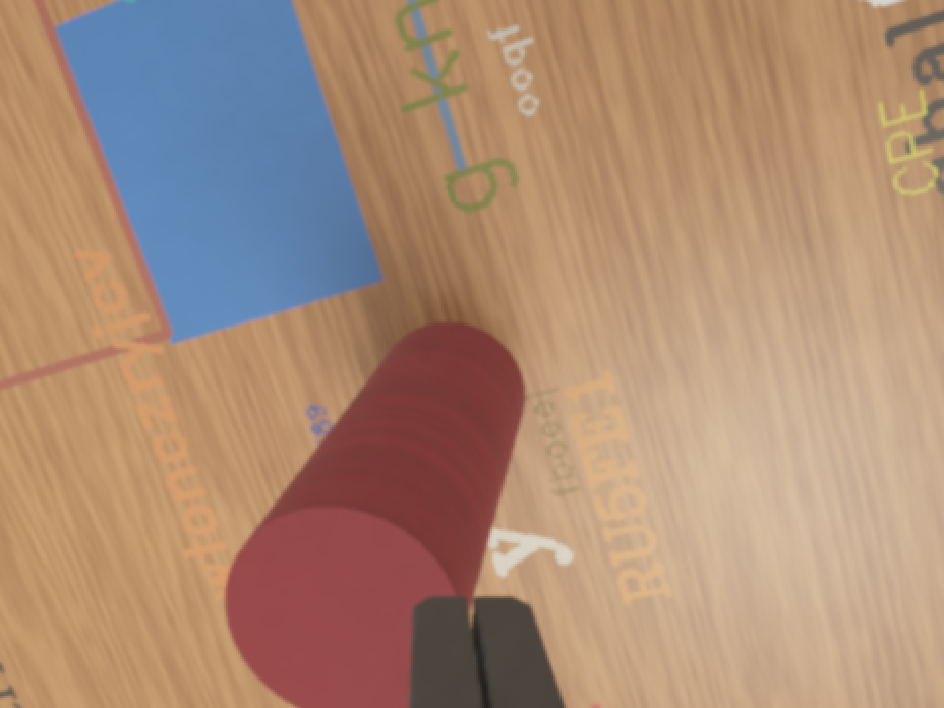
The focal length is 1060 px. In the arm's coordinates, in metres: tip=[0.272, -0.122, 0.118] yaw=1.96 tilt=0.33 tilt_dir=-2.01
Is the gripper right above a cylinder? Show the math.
Cylinder: pixel (379, 525)
Spot straight below the gripper: (546, 326)
Error right in the picture: about -0.012 m
Error up in the picture: about -0.001 m
Picture right, in the arm's axes = (cos(yaw), sin(yaw)) = (cos(1.96), sin(1.96)) = (-0.379, 0.925)
Picture up, in the arm's axes = (-sin(yaw), cos(yaw)) = (-0.925, -0.379)
Move = error right * picture right + error up * picture up = -0.012 * (-0.379, 0.925) + (-0.001) * (-0.925, -0.379) = (0.005, -0.011) m
Goal = tip + move = (0.272, -0.122) + (0.005, -0.011) = (0.277, -0.133) m
Distance to move = sqrt(0.005^2 + (-0.011)^2) = 0.012 m
Lined up (within 0.02 m)? 0.012 < 0.02, so yes
